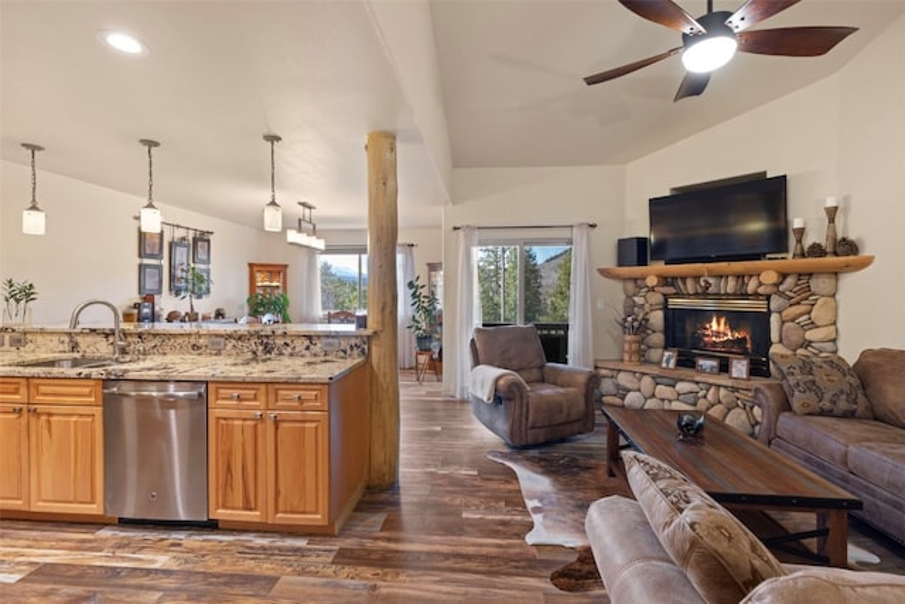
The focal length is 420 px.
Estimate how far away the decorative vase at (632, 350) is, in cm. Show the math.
Edge pixels: (632, 334), (631, 363)
True span ≈ 32.9 cm
Span in the image = √((632 − 631)² + (363 − 334)²) = 29 px
Depth = focal length × true span ÷ span in the image = 420 × 32.9 ÷ 29 = 476.5 cm
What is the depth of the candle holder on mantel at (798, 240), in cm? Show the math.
Edge pixels: (798, 227), (799, 258)
True span ≈ 26.7 cm
Span in the image = √((799 − 798)² + (258 − 227)²) = 31 px
Depth = focal length × true span ÷ span in the image = 420 × 26.7 ÷ 31 = 361.7 cm
